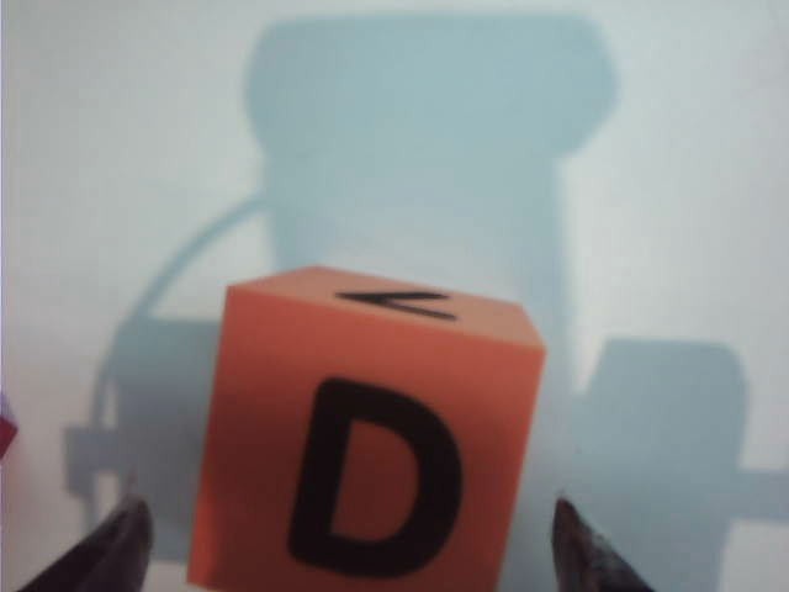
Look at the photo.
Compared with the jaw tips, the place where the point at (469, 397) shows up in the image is higher.
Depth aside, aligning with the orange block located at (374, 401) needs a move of 0.005 m to the right and 0.022 m up.
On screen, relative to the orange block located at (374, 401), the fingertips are lower.
